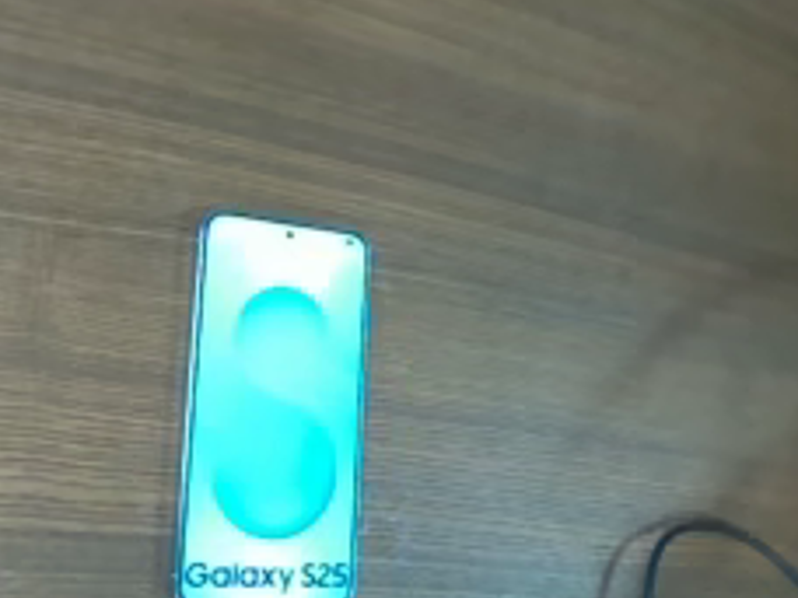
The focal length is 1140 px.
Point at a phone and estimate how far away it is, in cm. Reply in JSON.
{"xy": [278, 347], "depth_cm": 43.4}
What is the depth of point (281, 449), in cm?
42.9
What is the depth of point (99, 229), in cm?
41.3
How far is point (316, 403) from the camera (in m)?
0.44
